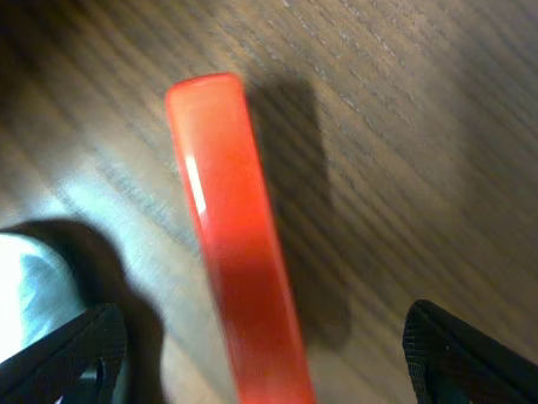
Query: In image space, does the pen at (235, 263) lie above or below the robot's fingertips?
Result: above
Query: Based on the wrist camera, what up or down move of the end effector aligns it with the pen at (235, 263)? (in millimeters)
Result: up by 12
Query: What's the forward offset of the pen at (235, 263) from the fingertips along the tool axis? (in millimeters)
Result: 11
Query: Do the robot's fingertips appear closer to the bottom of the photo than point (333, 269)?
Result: yes
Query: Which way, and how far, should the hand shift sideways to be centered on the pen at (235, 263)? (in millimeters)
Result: left by 6
